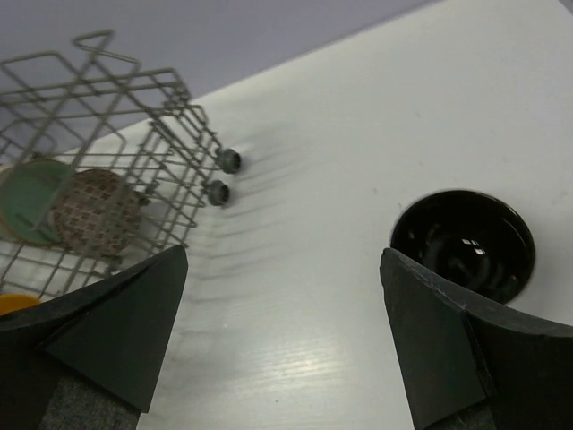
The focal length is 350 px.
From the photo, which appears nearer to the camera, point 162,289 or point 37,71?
point 162,289

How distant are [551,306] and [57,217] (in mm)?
522

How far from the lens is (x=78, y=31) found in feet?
1.671

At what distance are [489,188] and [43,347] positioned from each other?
396 mm

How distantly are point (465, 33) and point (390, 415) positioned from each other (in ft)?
1.566

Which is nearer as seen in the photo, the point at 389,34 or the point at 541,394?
the point at 541,394

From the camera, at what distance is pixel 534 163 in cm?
36.2

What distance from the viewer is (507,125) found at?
39.2cm

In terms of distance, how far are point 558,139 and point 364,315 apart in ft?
0.899

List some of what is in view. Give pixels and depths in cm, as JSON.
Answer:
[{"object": "dark glossy bowl", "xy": [463, 242], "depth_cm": 33.6}, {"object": "table", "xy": [375, 107], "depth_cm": 47.1}]

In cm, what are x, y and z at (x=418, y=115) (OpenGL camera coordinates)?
(15.8, 12.3, -44.2)

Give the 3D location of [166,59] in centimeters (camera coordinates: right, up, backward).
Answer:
(-20.2, 24.5, -55.9)

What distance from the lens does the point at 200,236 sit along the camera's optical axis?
18.84 inches

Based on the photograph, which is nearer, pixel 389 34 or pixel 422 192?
pixel 422 192

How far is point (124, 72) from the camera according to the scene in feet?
1.853

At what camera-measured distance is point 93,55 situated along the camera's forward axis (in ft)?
1.018

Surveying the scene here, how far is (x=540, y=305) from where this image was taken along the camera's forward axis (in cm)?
30.4

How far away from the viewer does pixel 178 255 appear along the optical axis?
0.141m
